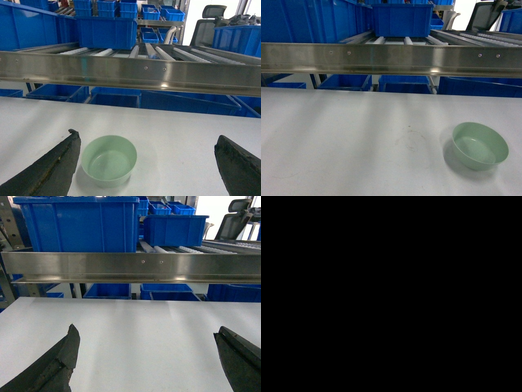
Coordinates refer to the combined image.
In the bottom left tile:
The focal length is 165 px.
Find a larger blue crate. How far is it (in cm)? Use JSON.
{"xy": [78, 222], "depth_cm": 47.8}
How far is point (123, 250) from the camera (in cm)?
51.2
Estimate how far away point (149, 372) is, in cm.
36.4
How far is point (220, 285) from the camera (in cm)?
94.6
